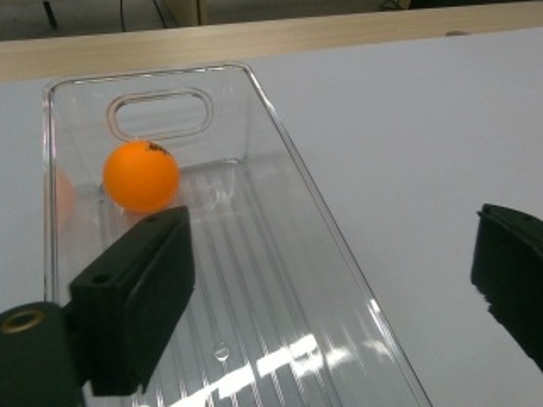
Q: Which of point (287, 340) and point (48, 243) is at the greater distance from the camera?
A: Point (287, 340) is the more distant one.
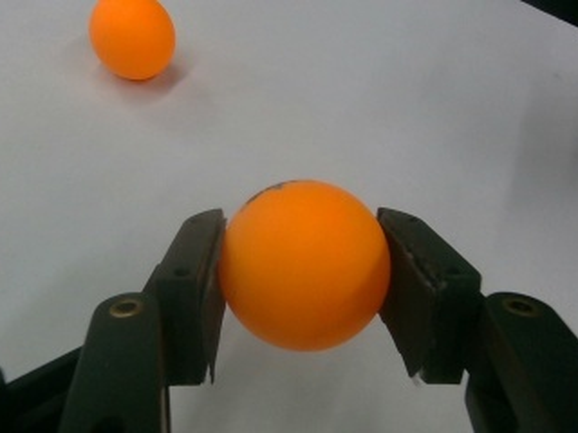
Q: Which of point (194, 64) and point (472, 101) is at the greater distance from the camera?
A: Point (472, 101) is the more distant one.
